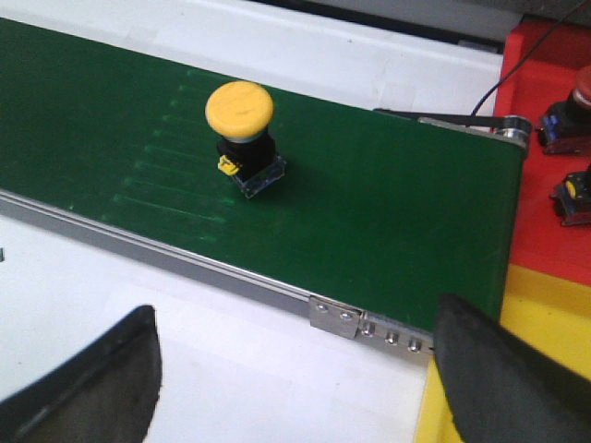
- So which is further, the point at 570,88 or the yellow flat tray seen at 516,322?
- the point at 570,88
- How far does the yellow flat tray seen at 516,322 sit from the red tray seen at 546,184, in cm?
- 12.4 cm
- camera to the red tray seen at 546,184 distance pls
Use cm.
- 38.3 cm
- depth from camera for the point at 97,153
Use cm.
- 33.1 cm
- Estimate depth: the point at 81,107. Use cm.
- 35.1 cm
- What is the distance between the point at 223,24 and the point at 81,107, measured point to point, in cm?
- 20.0 cm
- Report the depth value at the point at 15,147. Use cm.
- 33.7 cm
